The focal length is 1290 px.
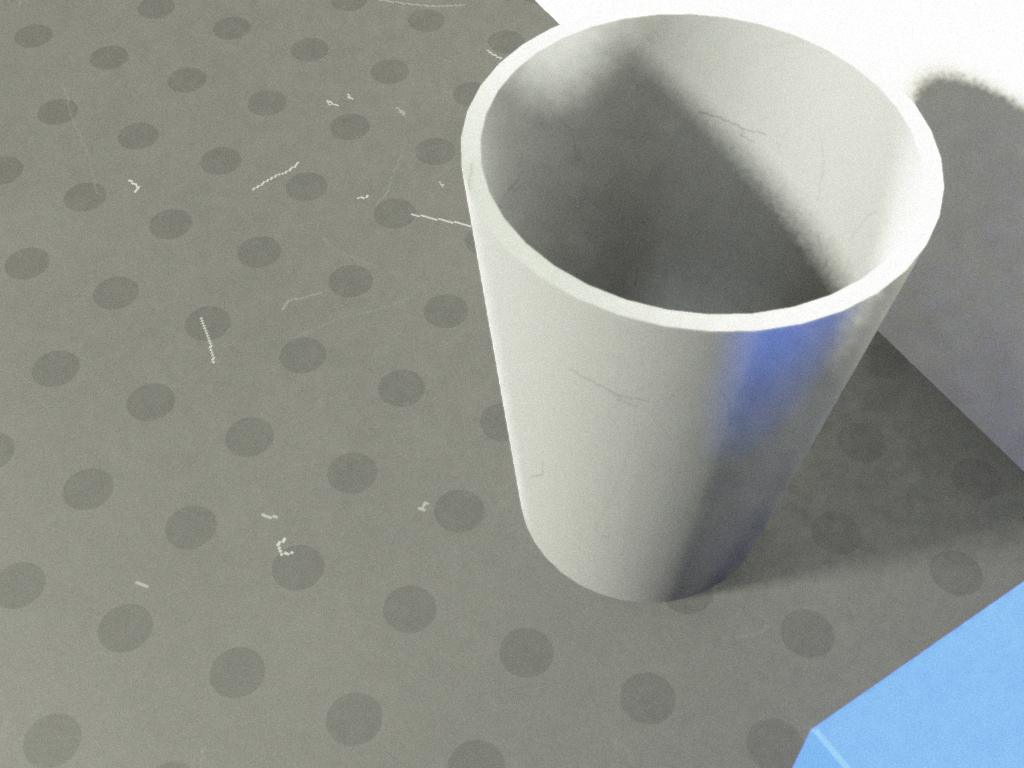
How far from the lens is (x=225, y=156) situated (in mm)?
340

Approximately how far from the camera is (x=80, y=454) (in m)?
0.282

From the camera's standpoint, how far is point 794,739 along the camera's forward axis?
0.244 metres

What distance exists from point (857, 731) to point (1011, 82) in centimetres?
12.2

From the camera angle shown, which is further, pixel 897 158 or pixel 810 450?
pixel 810 450

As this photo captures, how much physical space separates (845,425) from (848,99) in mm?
94

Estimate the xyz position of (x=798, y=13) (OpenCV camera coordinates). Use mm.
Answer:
(63, -81, 283)

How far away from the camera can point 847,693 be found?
0.250 m

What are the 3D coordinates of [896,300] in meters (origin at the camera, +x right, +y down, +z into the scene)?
(0.088, -0.019, 0.296)

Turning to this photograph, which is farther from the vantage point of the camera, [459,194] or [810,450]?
[459,194]

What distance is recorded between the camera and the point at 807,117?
22.5 centimetres

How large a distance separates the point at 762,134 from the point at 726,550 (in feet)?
0.256

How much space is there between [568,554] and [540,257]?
8.7cm

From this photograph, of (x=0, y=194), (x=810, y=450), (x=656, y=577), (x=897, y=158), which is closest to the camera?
(x=897, y=158)

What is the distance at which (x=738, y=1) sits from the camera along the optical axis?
30.0cm

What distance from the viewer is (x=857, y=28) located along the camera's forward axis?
0.883ft

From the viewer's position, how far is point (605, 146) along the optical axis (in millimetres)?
237

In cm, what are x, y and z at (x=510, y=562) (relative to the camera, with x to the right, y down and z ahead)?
(0.0, 3.7, 26.7)

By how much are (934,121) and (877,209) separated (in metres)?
0.057

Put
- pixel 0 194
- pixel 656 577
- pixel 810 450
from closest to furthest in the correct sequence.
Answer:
pixel 656 577, pixel 810 450, pixel 0 194

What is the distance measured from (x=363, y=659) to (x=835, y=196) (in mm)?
125

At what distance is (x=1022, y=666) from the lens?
213 millimetres

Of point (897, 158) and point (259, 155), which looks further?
point (259, 155)
